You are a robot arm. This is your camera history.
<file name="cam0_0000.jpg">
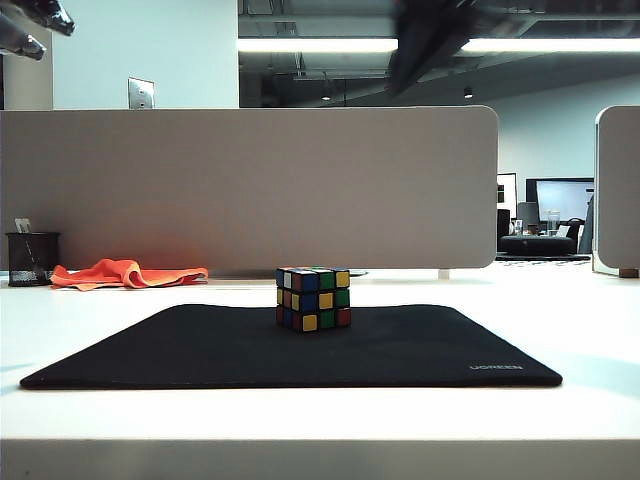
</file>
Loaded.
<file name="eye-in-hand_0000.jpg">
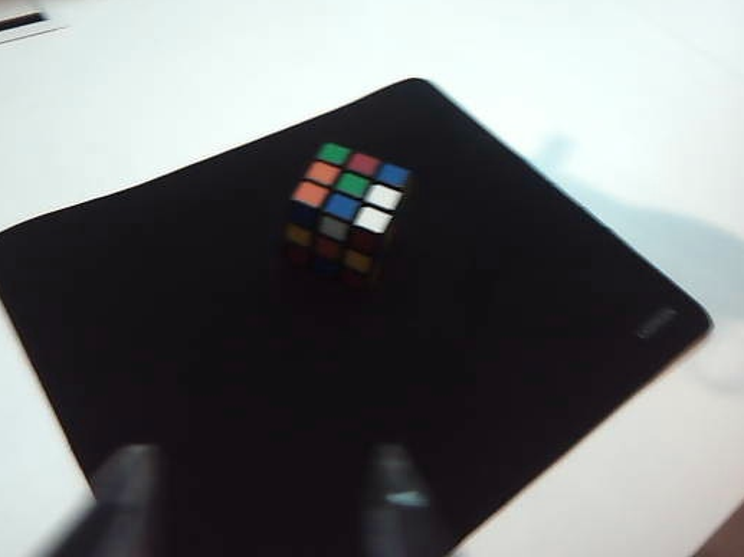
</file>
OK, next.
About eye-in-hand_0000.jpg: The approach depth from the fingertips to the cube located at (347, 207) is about 25.8 centimeters.
